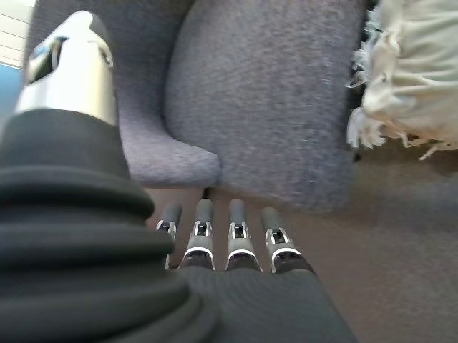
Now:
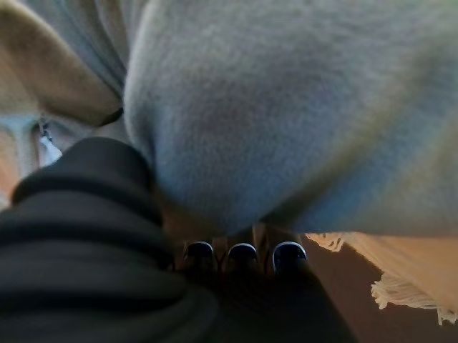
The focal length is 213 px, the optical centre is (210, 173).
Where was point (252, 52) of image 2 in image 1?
out of view
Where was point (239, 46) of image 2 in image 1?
out of view
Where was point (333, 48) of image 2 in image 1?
out of view
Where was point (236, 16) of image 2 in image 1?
out of view
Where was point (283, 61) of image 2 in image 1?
out of view
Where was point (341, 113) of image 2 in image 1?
out of view
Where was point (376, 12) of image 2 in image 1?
out of view
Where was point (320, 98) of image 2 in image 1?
out of view
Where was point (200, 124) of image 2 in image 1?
out of view
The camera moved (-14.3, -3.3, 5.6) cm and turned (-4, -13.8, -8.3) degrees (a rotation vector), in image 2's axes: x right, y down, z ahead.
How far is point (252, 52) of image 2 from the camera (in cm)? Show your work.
Same point in image 1: out of view, so can't triangulate
Estimated depth ≈ 5.3 cm
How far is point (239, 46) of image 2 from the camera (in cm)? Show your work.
Same point in image 1: out of view, so can't triangulate
Estimated depth ≈ 5.2 cm
